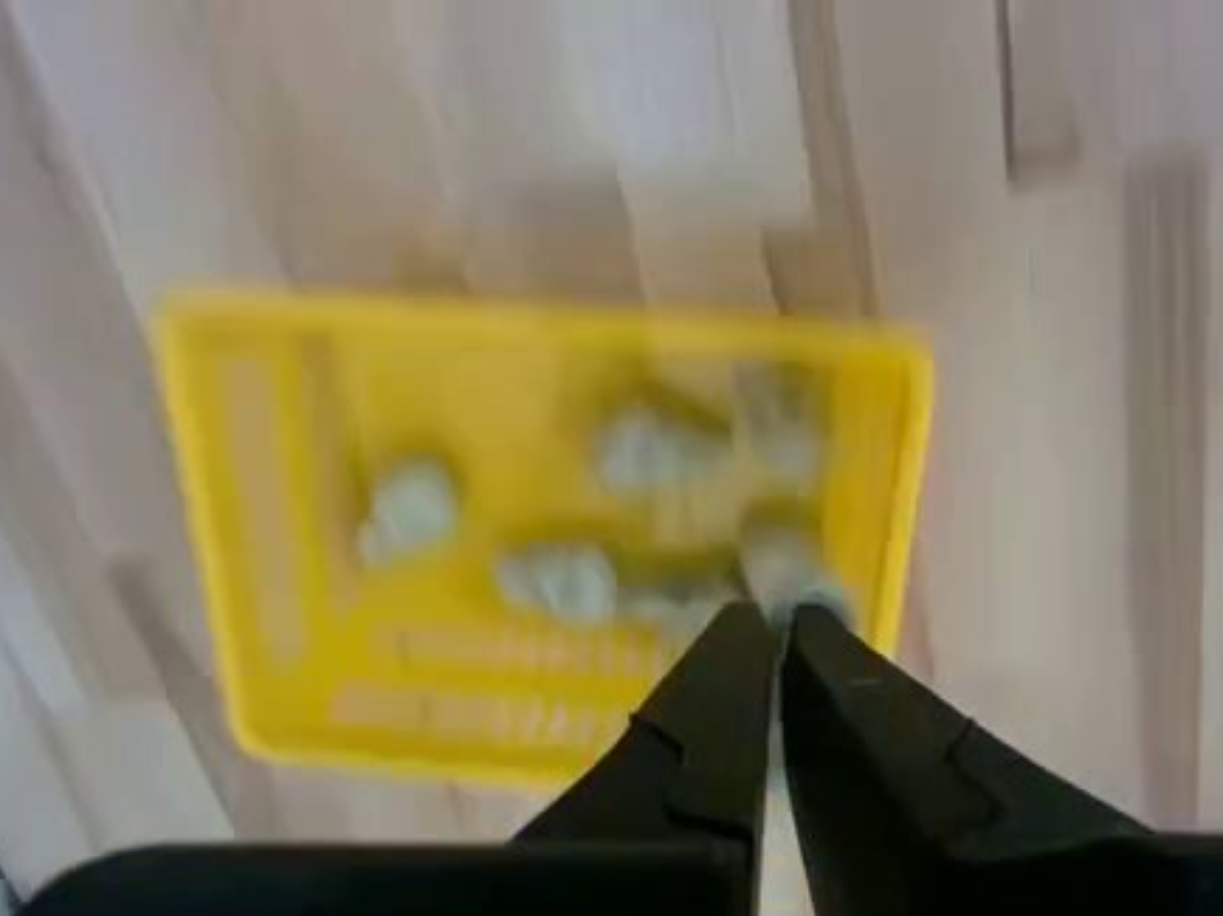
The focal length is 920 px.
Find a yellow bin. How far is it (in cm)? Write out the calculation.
Pixel: (257, 565)
Opposite edges: (190, 527), (908, 563)
Apparent span = sqrt((908 - 190)^2 + (563 - 527)^2) = 719 px
Actual span ≈ 15.2 cm
Depth = focal length * actual span / apparent span = 920 * 15.2 / 719 = 19.4 cm
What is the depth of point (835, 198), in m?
0.212
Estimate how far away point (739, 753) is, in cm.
7.0
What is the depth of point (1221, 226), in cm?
20.6
